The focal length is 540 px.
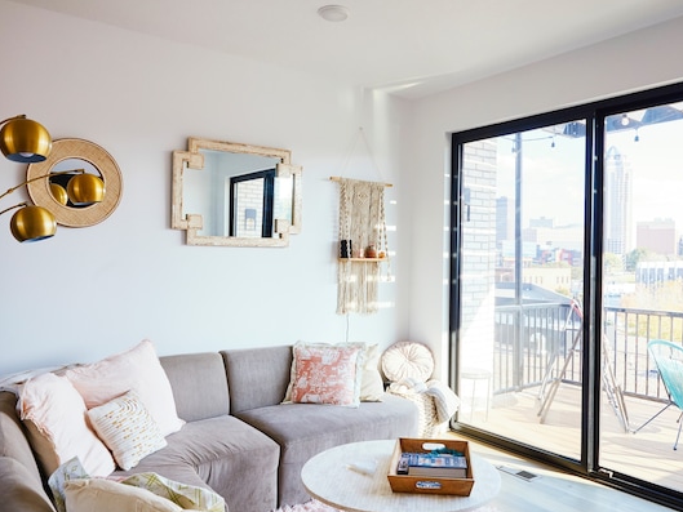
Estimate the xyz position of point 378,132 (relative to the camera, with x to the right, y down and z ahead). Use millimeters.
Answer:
(303, -1002, 4352)

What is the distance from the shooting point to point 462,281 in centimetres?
429

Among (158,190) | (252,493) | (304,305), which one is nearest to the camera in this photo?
(252,493)

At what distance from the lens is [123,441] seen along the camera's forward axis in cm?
234

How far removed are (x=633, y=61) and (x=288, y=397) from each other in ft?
9.43

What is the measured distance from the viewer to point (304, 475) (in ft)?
7.46

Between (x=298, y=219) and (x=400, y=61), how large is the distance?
50.9 inches

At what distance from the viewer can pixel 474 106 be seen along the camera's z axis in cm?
404

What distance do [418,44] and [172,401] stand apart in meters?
2.55

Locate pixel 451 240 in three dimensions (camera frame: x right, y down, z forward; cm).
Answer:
(88, -12, 430)

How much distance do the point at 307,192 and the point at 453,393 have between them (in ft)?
6.19

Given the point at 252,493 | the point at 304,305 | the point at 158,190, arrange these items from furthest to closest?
the point at 304,305
the point at 158,190
the point at 252,493

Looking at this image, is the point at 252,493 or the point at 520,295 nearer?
the point at 252,493

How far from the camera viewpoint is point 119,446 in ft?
7.64

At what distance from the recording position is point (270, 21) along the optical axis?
3.03 meters

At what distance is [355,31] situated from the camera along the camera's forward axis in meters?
3.15

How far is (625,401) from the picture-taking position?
3.28m

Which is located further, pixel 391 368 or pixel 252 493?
pixel 391 368

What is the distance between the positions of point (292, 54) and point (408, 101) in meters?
1.33

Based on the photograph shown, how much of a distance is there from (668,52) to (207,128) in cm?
272

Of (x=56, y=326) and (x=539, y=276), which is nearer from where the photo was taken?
(x=56, y=326)

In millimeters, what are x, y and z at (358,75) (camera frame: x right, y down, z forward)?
(123, -1325, 3944)

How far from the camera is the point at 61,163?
295 centimetres
